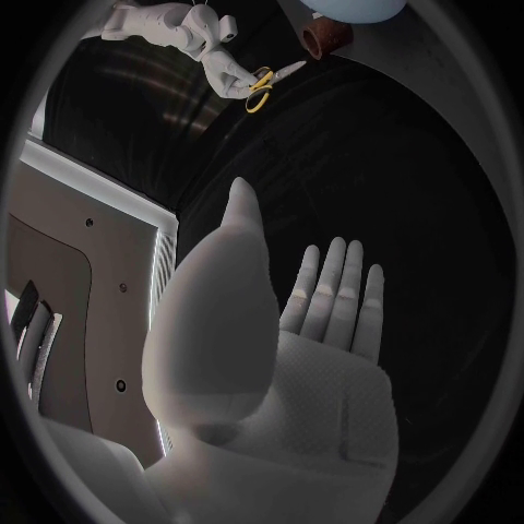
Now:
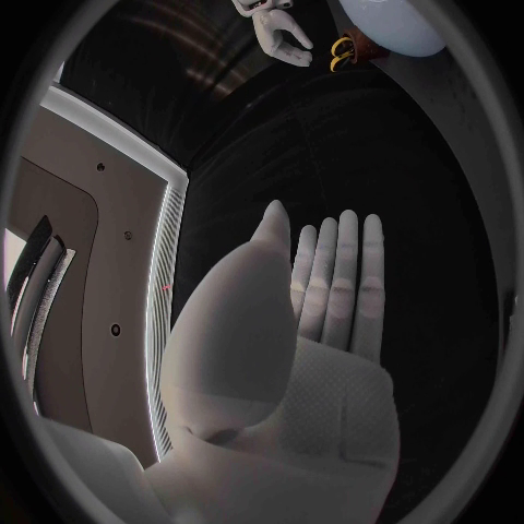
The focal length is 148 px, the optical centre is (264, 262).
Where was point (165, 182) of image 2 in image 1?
[155, 228]
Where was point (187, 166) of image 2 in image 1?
[175, 208]
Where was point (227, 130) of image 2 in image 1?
[209, 165]
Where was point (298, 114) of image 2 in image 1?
[274, 132]
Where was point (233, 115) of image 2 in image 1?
[212, 149]
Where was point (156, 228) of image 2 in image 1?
[151, 277]
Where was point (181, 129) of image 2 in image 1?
[164, 173]
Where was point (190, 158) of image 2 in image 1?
[177, 200]
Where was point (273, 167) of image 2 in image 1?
[257, 191]
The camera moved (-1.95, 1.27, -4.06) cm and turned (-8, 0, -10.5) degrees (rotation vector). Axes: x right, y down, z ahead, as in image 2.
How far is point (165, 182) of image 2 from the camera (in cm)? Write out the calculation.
Same point in image 1: (155, 228)
Lens distortion: too large to triangulate
Estimated depth ≈ 130.9 cm
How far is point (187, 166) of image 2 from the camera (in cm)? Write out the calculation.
Same point in image 1: (175, 208)
Lens distortion: too large to triangulate
Estimated depth ≈ 150.3 cm
